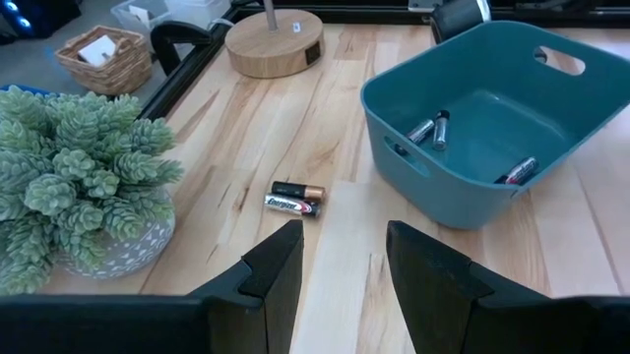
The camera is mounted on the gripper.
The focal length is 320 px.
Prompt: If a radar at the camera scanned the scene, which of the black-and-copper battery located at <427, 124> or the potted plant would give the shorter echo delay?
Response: The potted plant.

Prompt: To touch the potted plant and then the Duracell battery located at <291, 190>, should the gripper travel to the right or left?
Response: Right.

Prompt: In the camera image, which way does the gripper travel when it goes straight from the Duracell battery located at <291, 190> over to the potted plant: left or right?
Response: Left.

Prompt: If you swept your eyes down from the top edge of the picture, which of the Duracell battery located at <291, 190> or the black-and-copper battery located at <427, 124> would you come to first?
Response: The black-and-copper battery.

